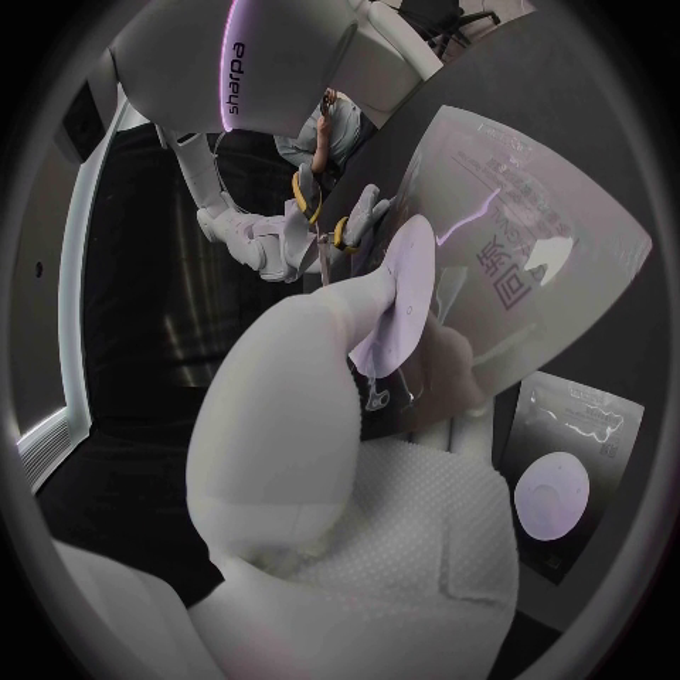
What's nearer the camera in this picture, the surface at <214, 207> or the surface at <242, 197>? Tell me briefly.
Closer: the surface at <214, 207>
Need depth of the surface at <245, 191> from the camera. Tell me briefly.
About 883 mm from the camera.
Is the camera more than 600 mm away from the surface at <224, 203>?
no
